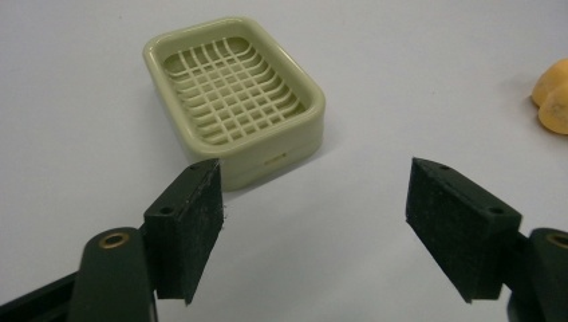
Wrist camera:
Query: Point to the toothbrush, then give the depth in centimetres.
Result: There isn't a toothbrush in this view.
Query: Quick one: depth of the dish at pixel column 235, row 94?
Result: 19.3 centimeters from the camera.
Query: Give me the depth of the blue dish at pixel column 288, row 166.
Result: I can't spot any blue dish.
